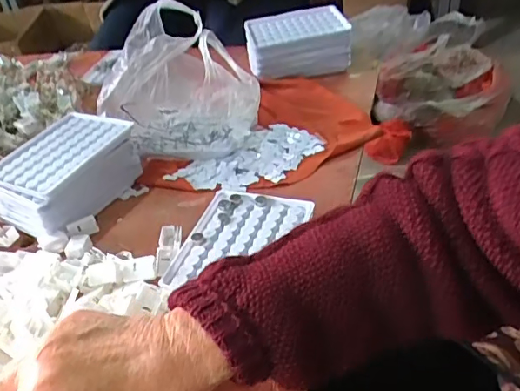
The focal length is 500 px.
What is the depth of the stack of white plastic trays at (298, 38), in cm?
70.2
